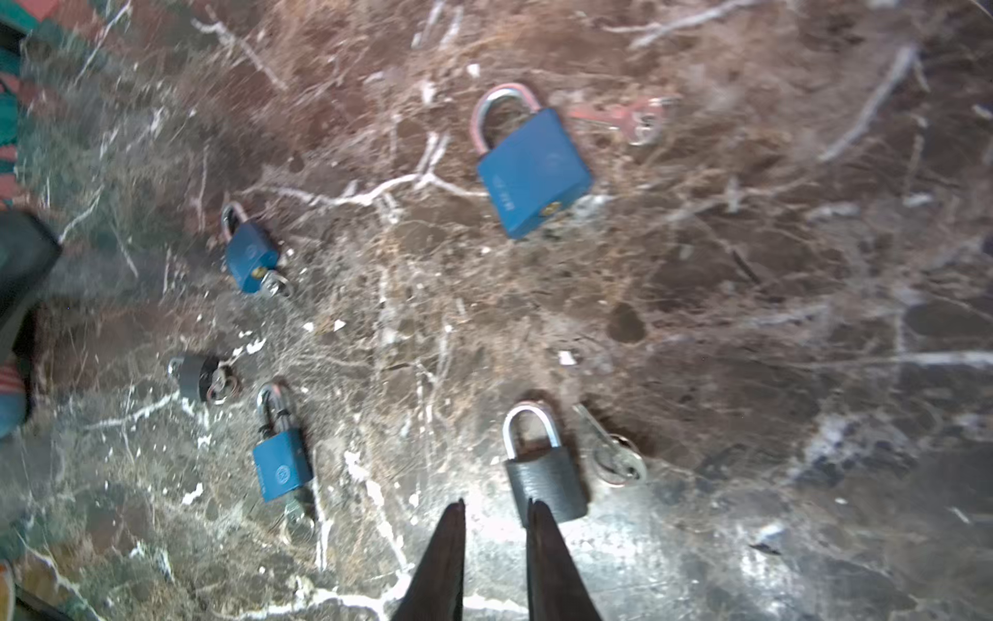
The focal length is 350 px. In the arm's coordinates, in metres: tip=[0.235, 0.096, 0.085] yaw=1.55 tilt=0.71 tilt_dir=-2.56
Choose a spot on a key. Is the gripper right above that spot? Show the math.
Key: at (611, 456)
Spot straight below the gripper: (554, 458)
Gap right in the image ≈ 0.023 m
Gap up in the image ≈ 0.000 m
Image right, in the arm's axes = (cos(yaw), sin(yaw)) = (cos(1.55), sin(1.55)) = (0.021, 1.000)
Image up, in the arm's axes = (-sin(yaw), cos(yaw)) = (-1.000, 0.021)
Move = gap right × image right + gap up × image up = 0.023 × (0.021, 1.000) + 0.000 × (-1.000, 0.021) = (0.000, 0.023) m
Goal = tip + move = (0.235, 0.096) + (0.000, 0.023) = (0.235, 0.119) m
Distance to move = √(0.000² + 0.023²) = 0.023 m
Lined up (within 0.02 m)? 0.023 ≥ 0.02, so no
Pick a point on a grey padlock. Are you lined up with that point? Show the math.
Grey padlock: at (546, 479)
Spot straight below the gripper: (554, 458)
Gap right in the image ≈ -0.004 m
Gap up in the image ≈ -0.009 m
Image right, in the arm's axes = (cos(yaw), sin(yaw)) = (cos(1.55), sin(1.55)) = (0.021, 1.000)
Image up, in the arm's axes = (-sin(yaw), cos(yaw)) = (-1.000, 0.021)
Move = gap right × image right + gap up × image up = -0.004 × (0.021, 1.000) + (-0.009) × (-1.000, 0.021) = (0.009, -0.004) m
Goal = tip + move = (0.235, 0.096) + (0.009, -0.004) = (0.244, 0.092) m
Distance to move = √(0.009² + (-0.004)²) = 0.010 m
Lined up (within 0.02 m)? 0.010 < 0.02, so yes
